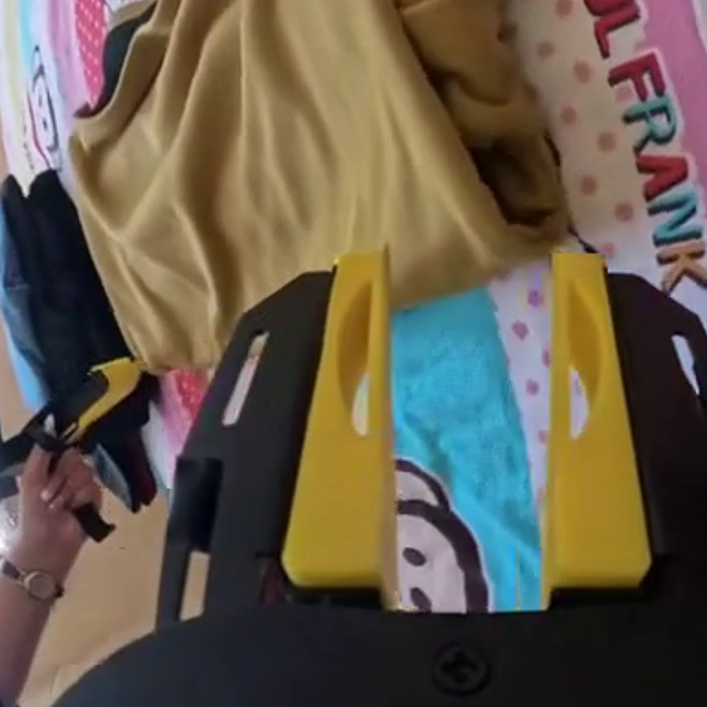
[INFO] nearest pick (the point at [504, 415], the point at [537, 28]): the point at [537, 28]
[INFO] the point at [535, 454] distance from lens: 247 millimeters
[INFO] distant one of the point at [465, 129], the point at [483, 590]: the point at [483, 590]
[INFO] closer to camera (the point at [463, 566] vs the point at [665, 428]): the point at [665, 428]
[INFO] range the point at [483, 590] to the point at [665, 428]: 274 millimeters
